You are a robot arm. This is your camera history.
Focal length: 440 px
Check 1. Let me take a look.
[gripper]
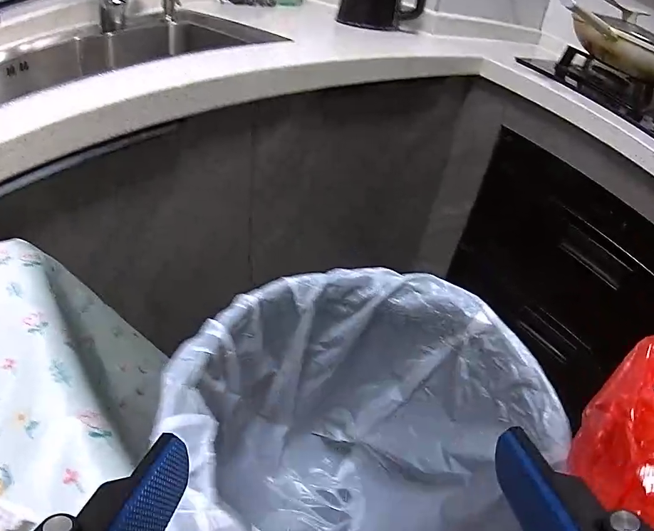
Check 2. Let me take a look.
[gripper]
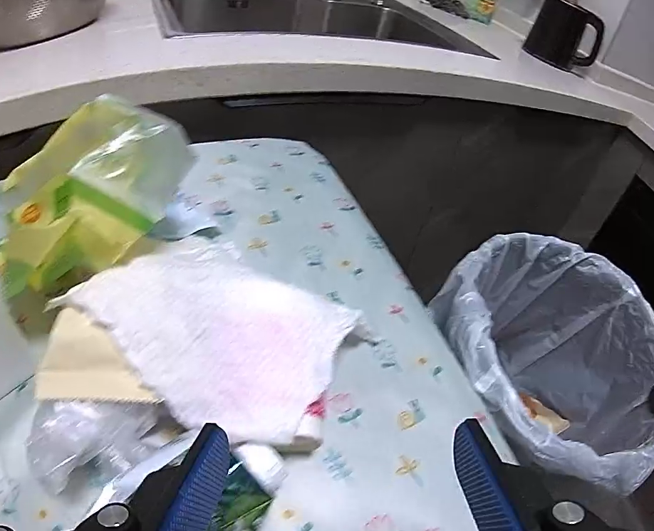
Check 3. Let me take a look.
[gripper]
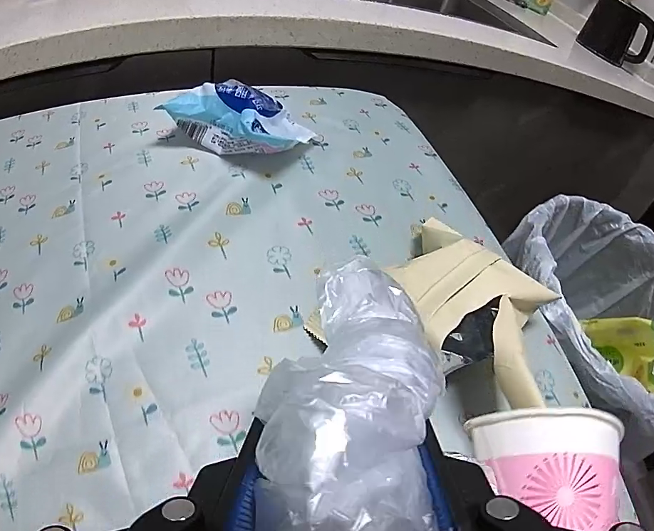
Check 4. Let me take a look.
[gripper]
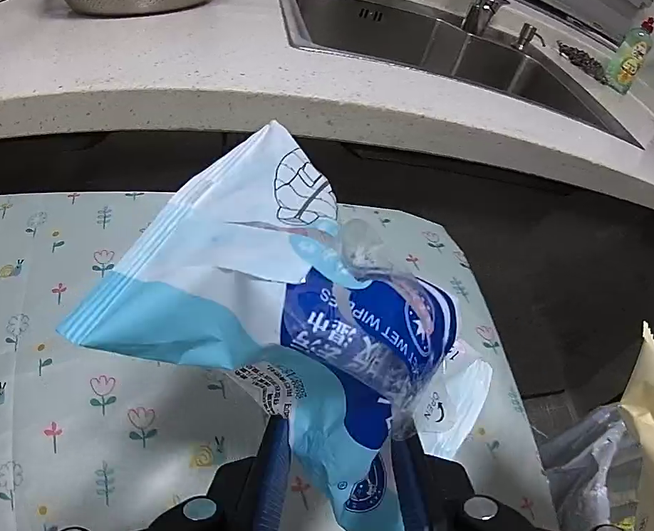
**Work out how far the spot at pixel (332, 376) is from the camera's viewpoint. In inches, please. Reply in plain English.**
The distance from the camera to the spot at pixel (332, 376) comes out to 3.7 inches.

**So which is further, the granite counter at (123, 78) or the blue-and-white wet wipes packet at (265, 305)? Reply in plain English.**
When the granite counter at (123, 78) and the blue-and-white wet wipes packet at (265, 305) are compared by camera distance, the farther is the granite counter.

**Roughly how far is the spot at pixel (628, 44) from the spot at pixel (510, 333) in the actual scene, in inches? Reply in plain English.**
The vector from the spot at pixel (628, 44) to the spot at pixel (510, 333) has a length of 30.1 inches.

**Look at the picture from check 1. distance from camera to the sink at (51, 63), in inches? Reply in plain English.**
Looking through the camera, the sink at (51, 63) is about 26.4 inches away.

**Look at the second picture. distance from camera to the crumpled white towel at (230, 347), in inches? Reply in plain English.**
The camera is separated from the crumpled white towel at (230, 347) by 8.4 inches.

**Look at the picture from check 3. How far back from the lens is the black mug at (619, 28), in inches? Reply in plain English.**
The black mug at (619, 28) sits 29.3 inches from the camera.

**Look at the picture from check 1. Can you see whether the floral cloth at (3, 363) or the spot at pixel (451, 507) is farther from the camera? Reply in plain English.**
Of the floral cloth at (3, 363) and the spot at pixel (451, 507), the camera is farther from the spot at pixel (451, 507).

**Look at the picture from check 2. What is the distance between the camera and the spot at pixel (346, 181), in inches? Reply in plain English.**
The spot at pixel (346, 181) has a depth from the camera of 26.0 inches.

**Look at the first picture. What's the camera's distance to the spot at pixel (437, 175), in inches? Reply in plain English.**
The spot at pixel (437, 175) appears at a camera distance of 37.7 inches.

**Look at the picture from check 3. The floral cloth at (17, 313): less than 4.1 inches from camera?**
Nope.

